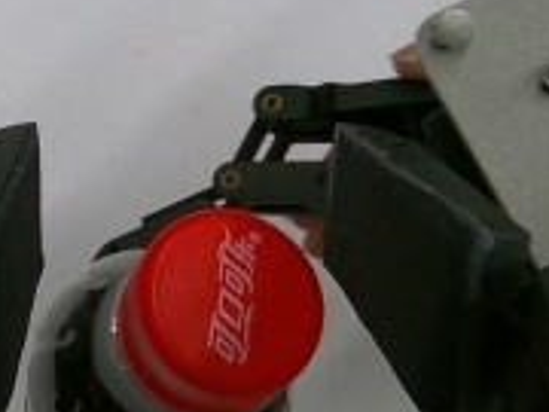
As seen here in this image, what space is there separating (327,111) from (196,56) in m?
0.19

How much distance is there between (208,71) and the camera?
342 mm

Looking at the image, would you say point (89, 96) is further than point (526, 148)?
Yes

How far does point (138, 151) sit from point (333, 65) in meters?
0.12

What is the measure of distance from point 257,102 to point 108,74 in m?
0.17

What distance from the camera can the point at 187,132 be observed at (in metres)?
0.32

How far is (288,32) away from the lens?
1.207ft

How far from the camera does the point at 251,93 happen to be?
34.4cm

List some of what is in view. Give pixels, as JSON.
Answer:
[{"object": "red cap", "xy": [224, 312]}]

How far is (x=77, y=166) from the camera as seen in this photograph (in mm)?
299

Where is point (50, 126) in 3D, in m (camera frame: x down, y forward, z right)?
(-0.038, 0.302, -0.107)

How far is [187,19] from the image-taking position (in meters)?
0.35

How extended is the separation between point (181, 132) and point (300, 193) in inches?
6.50

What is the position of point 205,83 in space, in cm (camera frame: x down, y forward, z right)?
(-6.3, 33.8, -3.6)

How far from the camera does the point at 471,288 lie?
0.08 m

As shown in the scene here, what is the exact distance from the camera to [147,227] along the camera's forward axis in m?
0.18
